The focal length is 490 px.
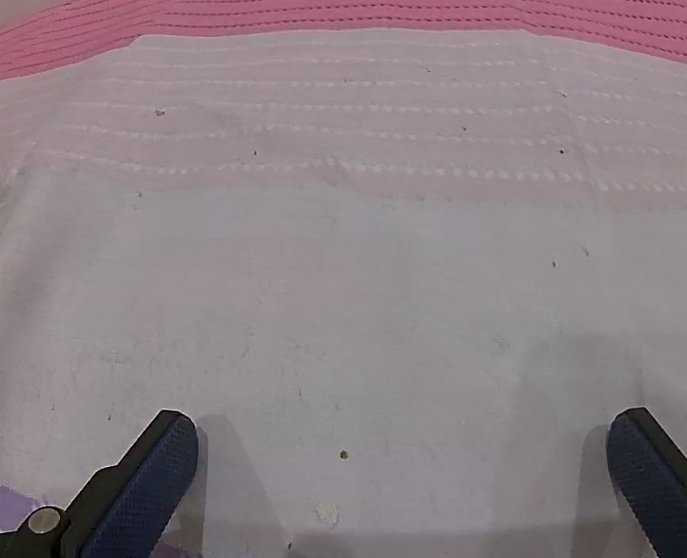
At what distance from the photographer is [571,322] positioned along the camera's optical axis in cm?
12.2

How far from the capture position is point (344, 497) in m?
0.104

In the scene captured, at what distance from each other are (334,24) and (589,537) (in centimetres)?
25.7

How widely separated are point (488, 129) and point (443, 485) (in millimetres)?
130

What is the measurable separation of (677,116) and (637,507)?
0.176 m

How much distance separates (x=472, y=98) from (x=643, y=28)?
15.0 cm

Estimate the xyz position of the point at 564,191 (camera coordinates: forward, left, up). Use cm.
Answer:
(15.1, -7.4, 3.0)

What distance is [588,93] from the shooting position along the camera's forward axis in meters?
0.184

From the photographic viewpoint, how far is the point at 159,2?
0.987 feet

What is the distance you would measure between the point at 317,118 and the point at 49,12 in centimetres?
37.8

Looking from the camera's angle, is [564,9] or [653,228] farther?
[564,9]

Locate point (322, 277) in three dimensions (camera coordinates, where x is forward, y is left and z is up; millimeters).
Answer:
(141, 6, 1)

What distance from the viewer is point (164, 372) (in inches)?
5.03

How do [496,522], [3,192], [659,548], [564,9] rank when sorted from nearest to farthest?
[659,548], [496,522], [3,192], [564,9]

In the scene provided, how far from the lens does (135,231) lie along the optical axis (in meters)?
0.160

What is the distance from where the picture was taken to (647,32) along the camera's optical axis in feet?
0.726

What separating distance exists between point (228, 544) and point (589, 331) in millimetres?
108

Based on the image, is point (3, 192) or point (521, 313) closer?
point (521, 313)

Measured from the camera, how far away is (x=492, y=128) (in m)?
0.173

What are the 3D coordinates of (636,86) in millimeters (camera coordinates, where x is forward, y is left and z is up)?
(187, -136, 92)

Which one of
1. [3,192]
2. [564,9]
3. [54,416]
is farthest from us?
[564,9]

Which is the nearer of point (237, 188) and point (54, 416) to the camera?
point (54, 416)

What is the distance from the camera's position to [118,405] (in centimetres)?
12.3
